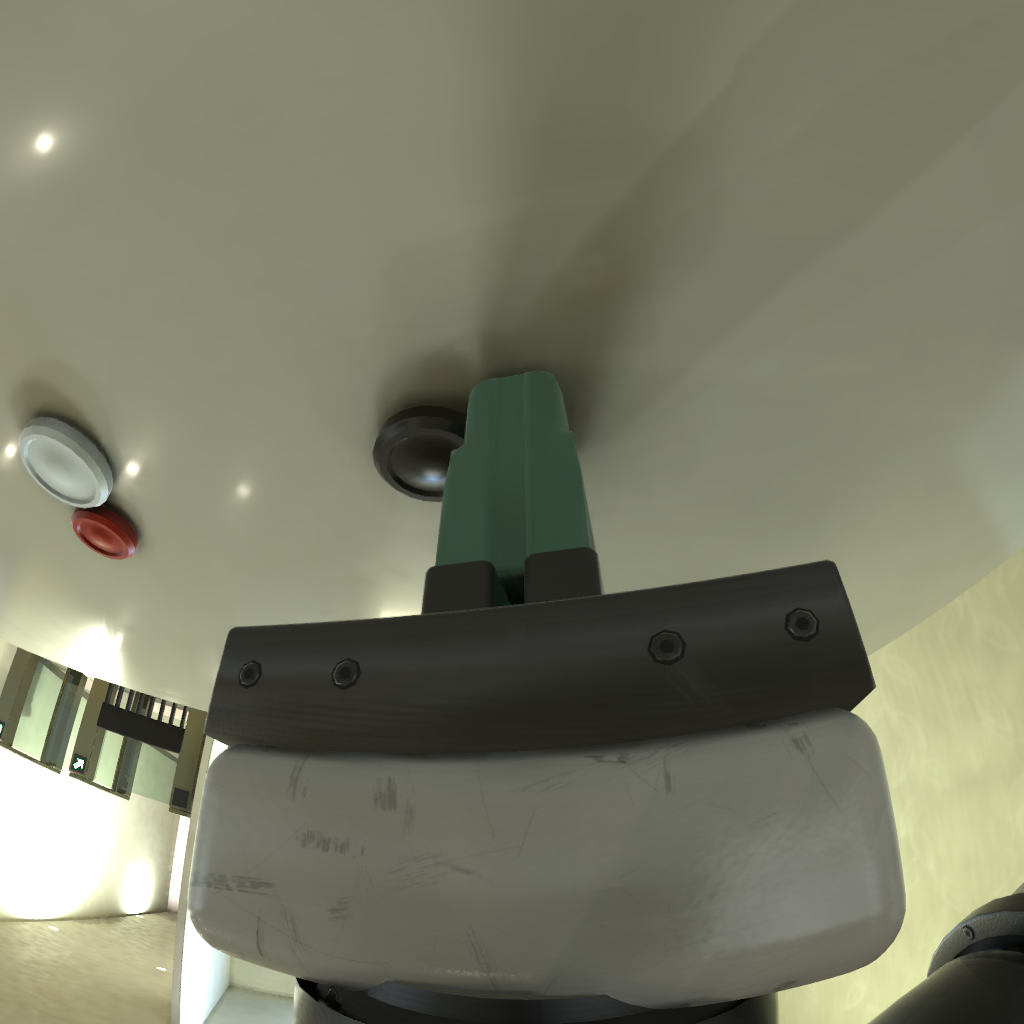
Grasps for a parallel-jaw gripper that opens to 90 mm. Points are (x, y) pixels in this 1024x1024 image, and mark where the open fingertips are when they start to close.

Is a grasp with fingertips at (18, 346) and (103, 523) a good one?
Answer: No

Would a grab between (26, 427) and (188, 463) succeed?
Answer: No

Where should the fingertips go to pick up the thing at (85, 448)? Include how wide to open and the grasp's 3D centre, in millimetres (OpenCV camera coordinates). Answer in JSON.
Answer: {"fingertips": [[6, 404], [133, 507]], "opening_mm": 62, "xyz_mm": [-152, -19, 134]}

